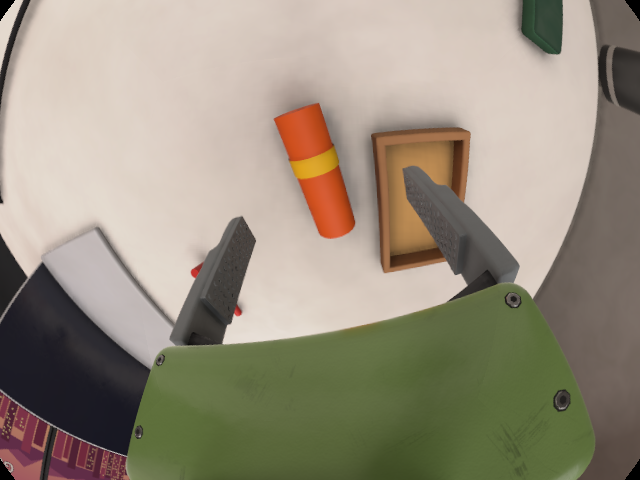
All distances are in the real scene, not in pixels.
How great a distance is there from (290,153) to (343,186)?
5.1 cm

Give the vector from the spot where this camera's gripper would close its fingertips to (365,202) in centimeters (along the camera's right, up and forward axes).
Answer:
(4.2, 1.5, 7.9)

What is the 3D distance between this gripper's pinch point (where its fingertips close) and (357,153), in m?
0.080

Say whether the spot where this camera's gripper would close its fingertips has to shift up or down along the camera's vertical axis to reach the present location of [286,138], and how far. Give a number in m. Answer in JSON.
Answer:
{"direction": "up", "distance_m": 0.052}

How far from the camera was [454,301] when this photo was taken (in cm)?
4.5

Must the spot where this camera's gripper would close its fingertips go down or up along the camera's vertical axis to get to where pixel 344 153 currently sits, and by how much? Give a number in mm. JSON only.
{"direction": "up", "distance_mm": 54}

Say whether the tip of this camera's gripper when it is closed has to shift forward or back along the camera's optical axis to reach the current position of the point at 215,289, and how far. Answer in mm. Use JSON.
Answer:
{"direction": "back", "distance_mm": 44}

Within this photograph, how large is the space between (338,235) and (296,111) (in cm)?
10.8

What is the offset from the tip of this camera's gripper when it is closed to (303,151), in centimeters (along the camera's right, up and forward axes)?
(-1.4, 4.2, 1.4)

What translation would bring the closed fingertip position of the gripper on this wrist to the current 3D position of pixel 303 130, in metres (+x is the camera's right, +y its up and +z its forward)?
(-0.014, 0.054, 0.004)

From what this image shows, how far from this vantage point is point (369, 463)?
0.024m

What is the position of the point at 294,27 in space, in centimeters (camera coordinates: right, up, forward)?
(-2.0, 16.4, 12.7)

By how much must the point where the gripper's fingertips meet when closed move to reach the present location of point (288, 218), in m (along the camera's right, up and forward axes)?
(-0.034, 0.000, 0.089)

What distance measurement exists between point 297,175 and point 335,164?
30 mm

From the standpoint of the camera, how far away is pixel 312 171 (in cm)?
16.6

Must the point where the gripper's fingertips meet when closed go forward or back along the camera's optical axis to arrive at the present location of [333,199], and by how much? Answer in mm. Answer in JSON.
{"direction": "forward", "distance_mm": 38}

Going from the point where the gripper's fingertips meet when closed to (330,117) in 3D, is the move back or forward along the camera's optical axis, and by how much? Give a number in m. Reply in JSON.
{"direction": "forward", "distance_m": 0.030}

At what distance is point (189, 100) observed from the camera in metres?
0.157

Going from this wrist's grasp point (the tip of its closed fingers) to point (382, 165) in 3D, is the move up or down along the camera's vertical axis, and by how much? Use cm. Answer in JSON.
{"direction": "up", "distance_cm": 3.9}

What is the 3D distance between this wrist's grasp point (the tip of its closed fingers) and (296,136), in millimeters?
55
